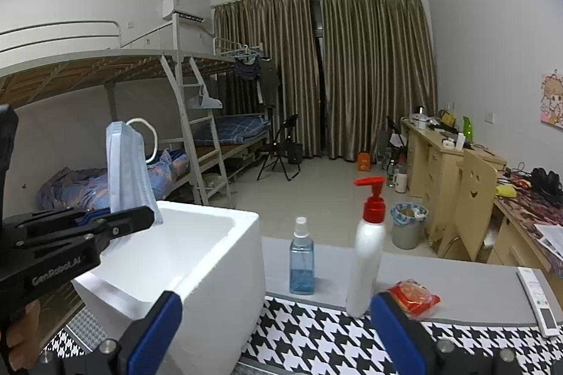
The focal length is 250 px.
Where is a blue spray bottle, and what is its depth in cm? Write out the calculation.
Location: (302, 261)
Endpoints: (289, 255), (314, 255)
Size in pixels = 314 - 289 = 25 px
True size ≈ 3.6 cm
Distance from the camera = focal length * true size / size in pixels = 250 * 3.6 / 25 = 36.0 cm
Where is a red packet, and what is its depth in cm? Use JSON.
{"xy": [414, 295], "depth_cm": 32.6}
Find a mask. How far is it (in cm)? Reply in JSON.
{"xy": [126, 167], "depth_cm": 17.2}
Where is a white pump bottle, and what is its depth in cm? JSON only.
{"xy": [369, 257], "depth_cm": 28.3}
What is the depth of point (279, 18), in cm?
278.5
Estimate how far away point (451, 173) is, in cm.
135.5
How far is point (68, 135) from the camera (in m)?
1.570
